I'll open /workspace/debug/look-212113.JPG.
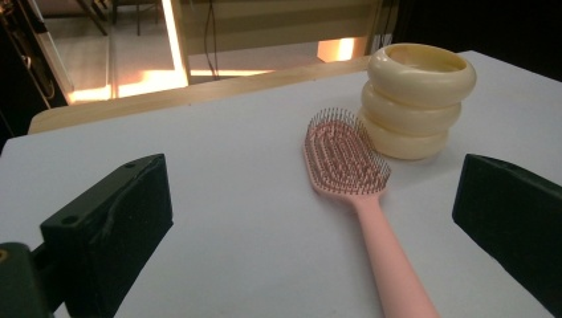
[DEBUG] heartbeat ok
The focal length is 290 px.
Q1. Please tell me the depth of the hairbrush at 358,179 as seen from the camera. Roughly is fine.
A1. 27 centimeters

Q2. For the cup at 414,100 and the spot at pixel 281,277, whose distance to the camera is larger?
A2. the cup at 414,100

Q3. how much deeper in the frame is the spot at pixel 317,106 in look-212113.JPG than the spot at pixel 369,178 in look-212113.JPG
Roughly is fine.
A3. 13 centimeters

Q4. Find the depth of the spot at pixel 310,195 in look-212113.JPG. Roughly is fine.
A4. 27 centimeters

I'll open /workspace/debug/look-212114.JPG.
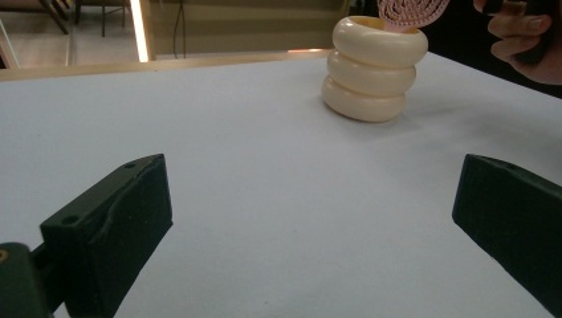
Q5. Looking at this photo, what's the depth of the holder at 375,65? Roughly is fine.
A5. 30 centimeters

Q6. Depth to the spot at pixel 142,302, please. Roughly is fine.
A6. 15 centimeters

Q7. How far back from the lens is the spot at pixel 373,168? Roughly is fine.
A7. 27 centimeters

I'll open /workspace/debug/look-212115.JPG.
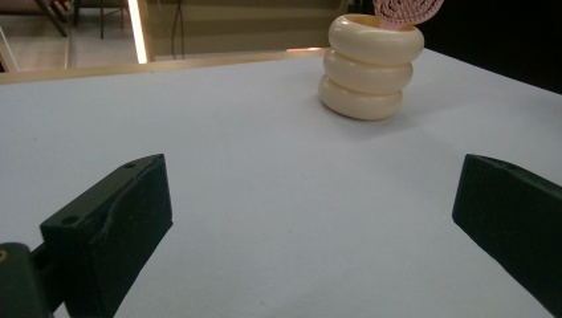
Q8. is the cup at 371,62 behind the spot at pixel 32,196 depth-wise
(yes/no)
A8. yes

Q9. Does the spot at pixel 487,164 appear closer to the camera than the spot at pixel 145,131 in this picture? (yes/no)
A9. yes

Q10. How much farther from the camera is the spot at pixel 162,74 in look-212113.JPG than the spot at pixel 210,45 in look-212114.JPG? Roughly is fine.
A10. 60 centimeters

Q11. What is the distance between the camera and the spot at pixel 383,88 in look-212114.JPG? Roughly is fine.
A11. 31 centimeters

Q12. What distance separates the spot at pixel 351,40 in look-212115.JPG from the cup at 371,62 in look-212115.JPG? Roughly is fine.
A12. 3 centimeters

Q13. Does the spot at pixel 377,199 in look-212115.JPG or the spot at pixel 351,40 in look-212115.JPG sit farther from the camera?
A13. the spot at pixel 351,40 in look-212115.JPG

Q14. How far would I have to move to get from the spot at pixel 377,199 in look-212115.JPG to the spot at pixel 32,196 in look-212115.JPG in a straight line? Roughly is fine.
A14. 25 centimeters

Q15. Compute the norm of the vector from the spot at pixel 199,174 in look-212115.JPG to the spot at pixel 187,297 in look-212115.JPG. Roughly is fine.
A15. 10 centimeters

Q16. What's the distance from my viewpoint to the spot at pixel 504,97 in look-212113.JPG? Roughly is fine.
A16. 45 centimeters

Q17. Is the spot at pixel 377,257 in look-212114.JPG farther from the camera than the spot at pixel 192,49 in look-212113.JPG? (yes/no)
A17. no

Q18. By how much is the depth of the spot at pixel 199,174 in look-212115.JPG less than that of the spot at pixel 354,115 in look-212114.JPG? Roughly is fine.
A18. 10 centimeters

